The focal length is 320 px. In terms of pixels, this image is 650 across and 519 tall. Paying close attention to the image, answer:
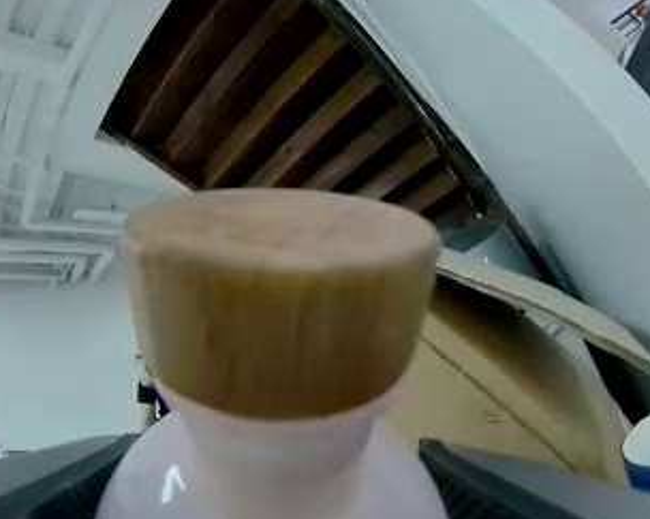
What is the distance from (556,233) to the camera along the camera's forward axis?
117.3 centimetres

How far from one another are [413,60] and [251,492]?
190.5 centimetres

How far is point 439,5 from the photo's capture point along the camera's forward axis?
2.112 ft

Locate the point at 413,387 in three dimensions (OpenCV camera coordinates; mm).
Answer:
(86, 119, 289)

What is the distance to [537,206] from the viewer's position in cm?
122.3

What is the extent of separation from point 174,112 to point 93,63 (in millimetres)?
550

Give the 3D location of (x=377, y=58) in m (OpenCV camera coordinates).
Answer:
(0.281, -1.010, 1.511)

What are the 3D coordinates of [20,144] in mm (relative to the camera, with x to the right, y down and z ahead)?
(-1680, -695, 1313)

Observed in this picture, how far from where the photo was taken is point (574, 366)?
0.402 meters

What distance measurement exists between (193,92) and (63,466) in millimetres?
1944

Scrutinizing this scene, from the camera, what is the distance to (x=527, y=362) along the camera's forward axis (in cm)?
30.5

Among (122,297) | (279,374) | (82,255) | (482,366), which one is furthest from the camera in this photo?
(122,297)

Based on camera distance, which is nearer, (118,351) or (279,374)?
(279,374)

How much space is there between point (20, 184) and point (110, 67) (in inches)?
40.81

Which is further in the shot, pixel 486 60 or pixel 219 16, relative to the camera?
pixel 219 16

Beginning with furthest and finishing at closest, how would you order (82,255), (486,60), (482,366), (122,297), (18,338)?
(122,297) → (82,255) → (18,338) → (486,60) → (482,366)

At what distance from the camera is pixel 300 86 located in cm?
157.0

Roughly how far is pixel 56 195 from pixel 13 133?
47.6cm

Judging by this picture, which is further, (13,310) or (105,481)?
(13,310)

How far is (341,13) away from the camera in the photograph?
4.498 feet

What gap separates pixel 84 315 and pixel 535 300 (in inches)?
109.33

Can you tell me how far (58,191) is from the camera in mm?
1570

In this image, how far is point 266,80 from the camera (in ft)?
5.283
